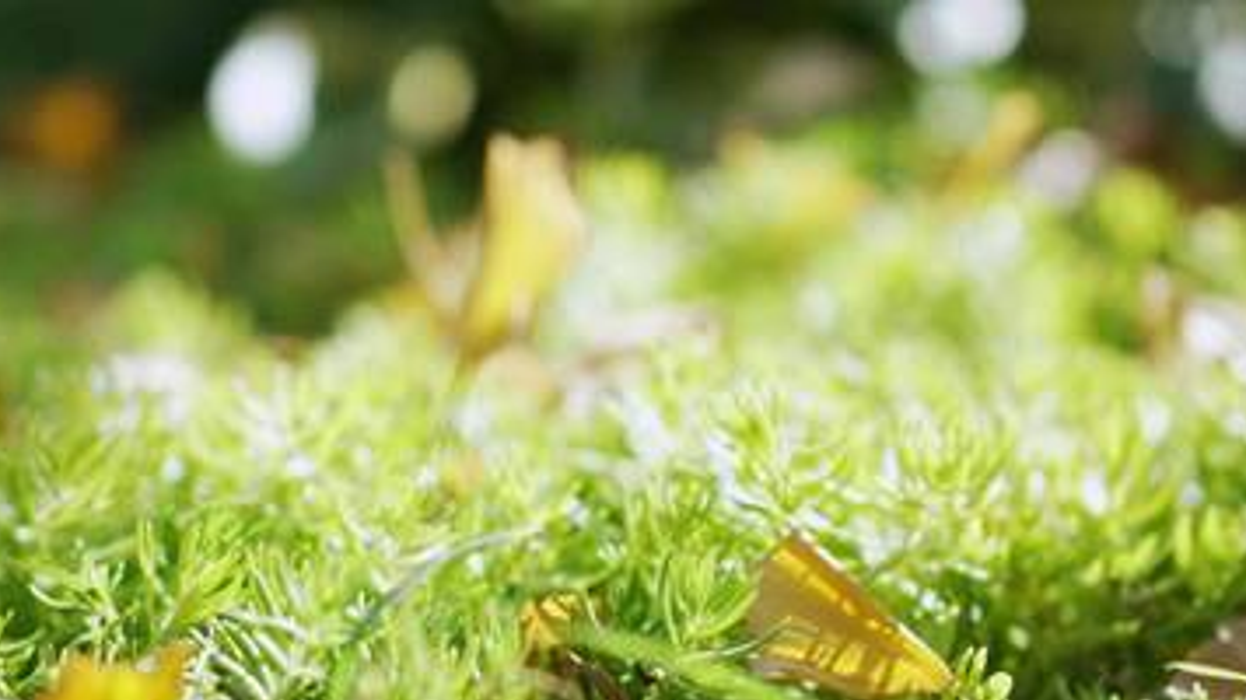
<question>Estimate the distance between the camera and the yellow ginkgo leaf @ (519, 239). (in cm) A rough figure will do.</question>
<answer>90</answer>
<question>Figure out whether the point at (1002, 1) or the point at (922, 586) is nearer the camera.</question>
<answer>point at (922, 586)</answer>
<question>So which is further, the point at (558, 519) or the point at (1202, 159)?</question>
<answer>point at (1202, 159)</answer>
<question>how far away is the point at (1202, 159) from the point at (1002, 1)
(in cm) A rough figure will do.</question>
<answer>12</answer>
